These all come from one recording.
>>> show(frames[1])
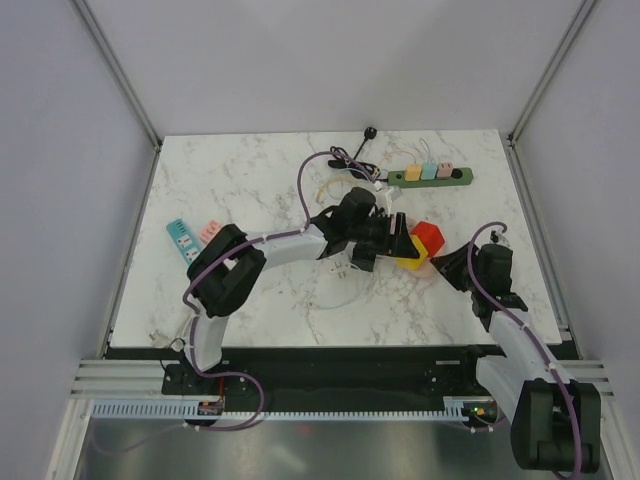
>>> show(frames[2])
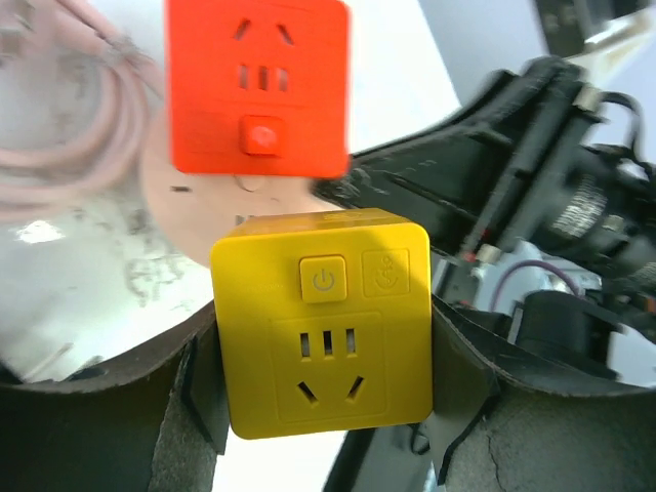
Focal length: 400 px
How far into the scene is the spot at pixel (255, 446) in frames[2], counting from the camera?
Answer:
Looks like 25.6 cm.
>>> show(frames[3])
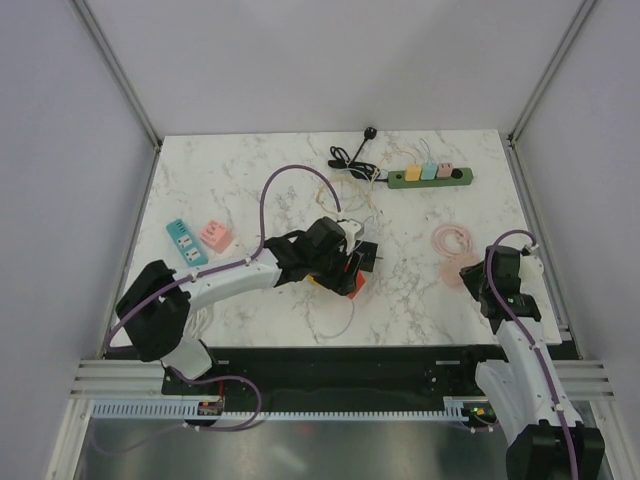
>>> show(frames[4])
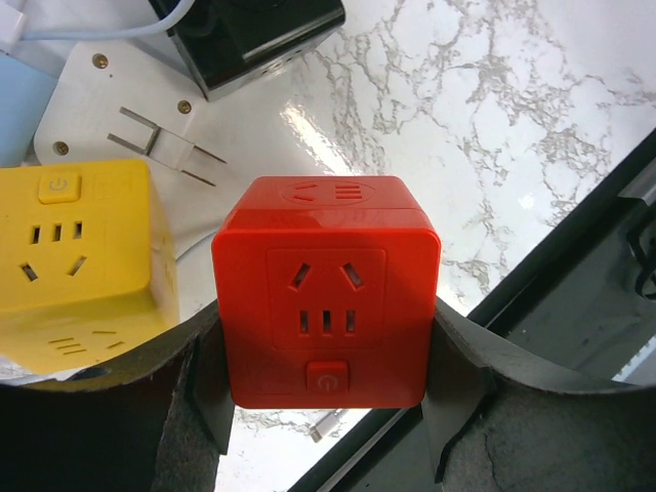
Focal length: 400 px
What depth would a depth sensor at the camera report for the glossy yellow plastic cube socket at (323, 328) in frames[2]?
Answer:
It's 10.6 cm away.
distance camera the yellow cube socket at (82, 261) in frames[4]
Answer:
The yellow cube socket at (82, 261) in frames[4] sits about 13.2 cm away.
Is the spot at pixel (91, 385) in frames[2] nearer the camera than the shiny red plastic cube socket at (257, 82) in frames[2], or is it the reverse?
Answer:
The nearer one is the spot at pixel (91, 385) in frames[2].
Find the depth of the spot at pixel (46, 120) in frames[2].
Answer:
Somewhere near 17.3 cm.
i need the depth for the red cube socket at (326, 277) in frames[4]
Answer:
Somewhere near 10.3 cm.
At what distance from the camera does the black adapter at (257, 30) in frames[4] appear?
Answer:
13.9 cm from the camera.
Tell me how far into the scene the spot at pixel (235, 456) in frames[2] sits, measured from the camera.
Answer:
24.5 cm, roughly.
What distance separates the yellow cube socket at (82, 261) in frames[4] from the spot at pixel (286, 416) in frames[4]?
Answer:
Somewhere around 16.7 cm.
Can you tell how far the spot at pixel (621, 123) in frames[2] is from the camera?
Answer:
That's 47.2 cm.
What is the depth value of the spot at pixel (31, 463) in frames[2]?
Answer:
The spot at pixel (31, 463) in frames[2] sits about 4.9 cm away.
